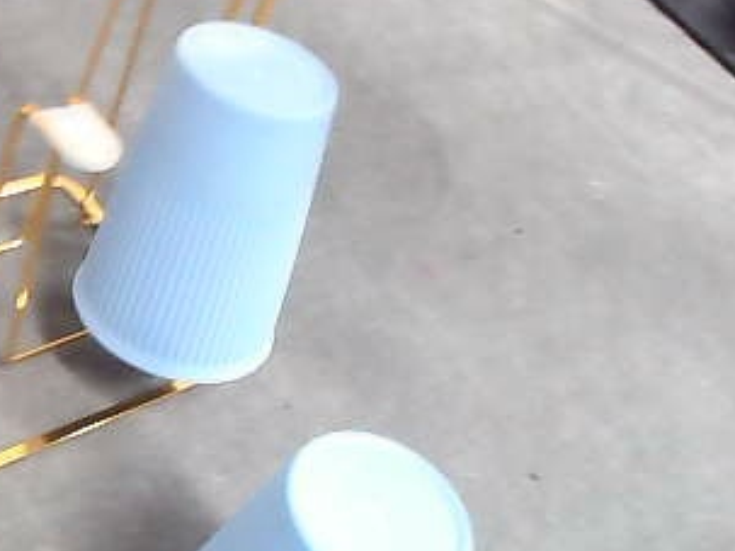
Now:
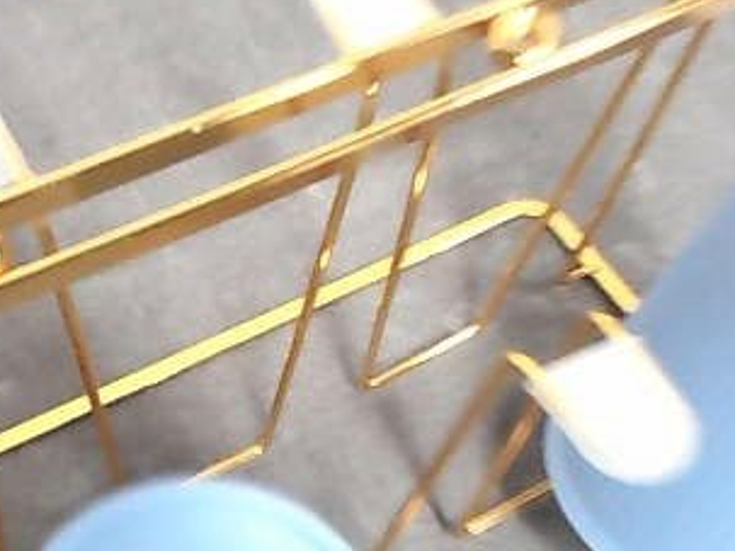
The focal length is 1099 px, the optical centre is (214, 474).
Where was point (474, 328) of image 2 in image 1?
[18, 242]
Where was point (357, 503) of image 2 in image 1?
out of view
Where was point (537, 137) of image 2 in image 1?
hidden
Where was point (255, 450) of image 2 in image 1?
out of view
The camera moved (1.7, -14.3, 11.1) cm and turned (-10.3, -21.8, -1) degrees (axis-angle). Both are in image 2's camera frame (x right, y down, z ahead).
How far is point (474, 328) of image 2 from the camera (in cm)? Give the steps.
Same point in image 1: (18, 242)
Lens distortion: small
Corrected for the turn = (18, 242) rotated by (10.3, 21.8, 1) degrees = (450, 21)
Shift in y = 21 − 328 = -307 px
Pixels from centre = 21 − 474 = -453 px
Depth = (focal length × move down − pixels from centre × move ahead) / shift = (1099 × (-14.3) − (-453) × 11.1) / (-307) = (-15715.7 − (-5028.3)) / (-307) = -10687.4 / (-307) = 34.8 cm
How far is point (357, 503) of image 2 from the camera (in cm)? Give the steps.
Same point in image 1: out of view, so can't triangulate
Depth by eye ≈ 32.7 cm
